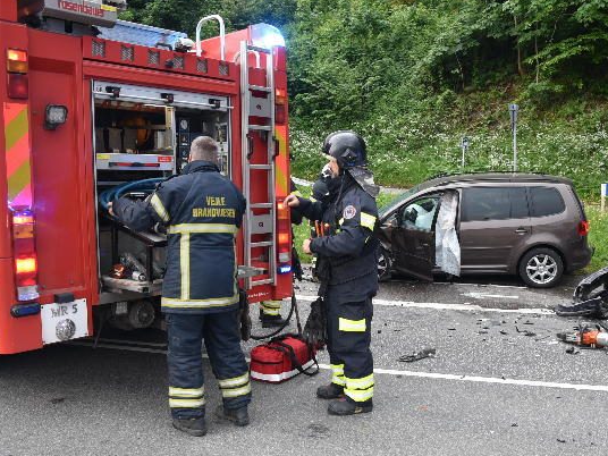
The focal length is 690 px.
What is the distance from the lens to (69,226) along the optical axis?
444cm

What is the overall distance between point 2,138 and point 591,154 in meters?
17.8

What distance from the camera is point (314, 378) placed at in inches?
216

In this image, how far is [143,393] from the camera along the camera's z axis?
5.12m

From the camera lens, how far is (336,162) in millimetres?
4881

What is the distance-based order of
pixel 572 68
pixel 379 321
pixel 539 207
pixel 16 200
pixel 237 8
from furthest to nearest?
pixel 237 8
pixel 572 68
pixel 539 207
pixel 379 321
pixel 16 200

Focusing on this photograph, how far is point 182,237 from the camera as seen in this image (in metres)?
4.32

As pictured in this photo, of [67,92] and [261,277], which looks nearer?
[67,92]

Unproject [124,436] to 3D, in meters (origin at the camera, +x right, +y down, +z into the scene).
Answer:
(-1.13, 1.32, 4.32)

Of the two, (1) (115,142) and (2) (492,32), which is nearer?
(1) (115,142)

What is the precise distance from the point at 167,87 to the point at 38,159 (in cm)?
108

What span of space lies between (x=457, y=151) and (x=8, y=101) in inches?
704

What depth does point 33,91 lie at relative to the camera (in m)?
4.24

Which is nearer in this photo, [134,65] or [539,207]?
[134,65]

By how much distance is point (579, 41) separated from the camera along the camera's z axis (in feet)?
66.6

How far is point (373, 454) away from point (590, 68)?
67.1 ft

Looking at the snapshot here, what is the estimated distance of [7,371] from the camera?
5.61 m

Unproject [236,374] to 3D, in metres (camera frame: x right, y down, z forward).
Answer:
(-0.44, 0.96, 4.48)

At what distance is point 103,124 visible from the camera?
16.9 feet

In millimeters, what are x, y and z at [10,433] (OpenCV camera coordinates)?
(-1870, 1314, 4385)

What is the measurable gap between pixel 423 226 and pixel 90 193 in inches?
235

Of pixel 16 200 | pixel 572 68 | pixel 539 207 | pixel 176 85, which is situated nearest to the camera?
pixel 16 200

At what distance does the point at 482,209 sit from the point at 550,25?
45.8 ft
